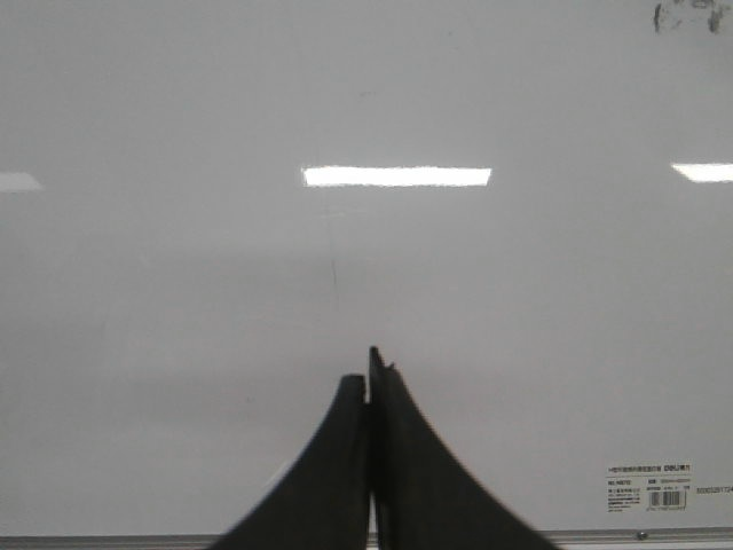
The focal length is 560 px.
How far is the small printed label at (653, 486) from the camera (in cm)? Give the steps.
True span ≈ 4.7 cm
Opposite edges: (607, 487), (690, 486)
Span in pixels = √((690 − 607)² + (487 − 486)²) = 83 px
Distance from the camera = focal length × true span ÷ span in pixels = 560 × 4.7 ÷ 83 = 31.7 cm
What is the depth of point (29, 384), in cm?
31.7
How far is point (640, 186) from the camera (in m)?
0.31
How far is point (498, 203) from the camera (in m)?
0.31
